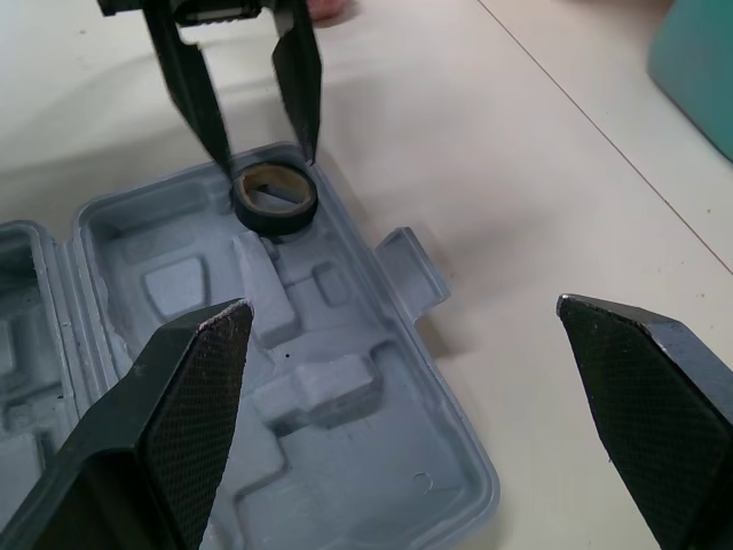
Which of the surface at (174,85) and the surface at (663,60) is at the front, depth-wise? Reply in plain English. It looks like the surface at (174,85) is nearer.
Okay, the surface at (71,120) versus the surface at (176,292): which one's closer to the camera? Reply in plain English. The surface at (176,292).
Range to the surface at (401,156)? Reply in plain English. I'd estimate 26.0 centimeters.
Camera distance of the surface at (430,367)? Reply in plain English. It's about 18.5 centimeters away.
Give me the range from the camera to the surface at (170,493). Reply in plain English. Somewhere near 6.2 centimeters.
If I drew a straight line from the surface at (663,60) to the surface at (174,85), how long would it be? Reply in plain English. roughly 31.5 centimeters
